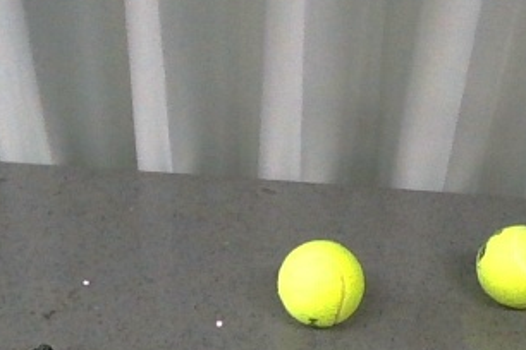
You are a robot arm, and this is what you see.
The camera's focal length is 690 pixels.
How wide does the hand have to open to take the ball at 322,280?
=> I'd estimate 6.5 cm.
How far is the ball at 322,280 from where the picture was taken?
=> Somewhere near 50.7 cm.
